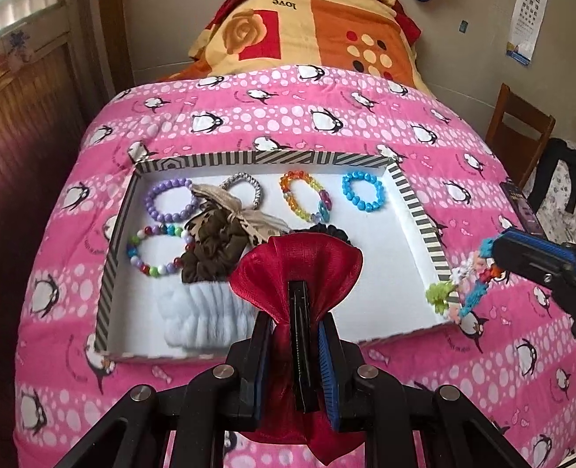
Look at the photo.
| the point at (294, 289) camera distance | 11cm |
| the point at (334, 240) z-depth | 13cm |
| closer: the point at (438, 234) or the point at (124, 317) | the point at (124, 317) |
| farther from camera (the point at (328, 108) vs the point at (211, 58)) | the point at (211, 58) |
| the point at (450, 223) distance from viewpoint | 33cm |
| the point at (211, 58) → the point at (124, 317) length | 56cm |
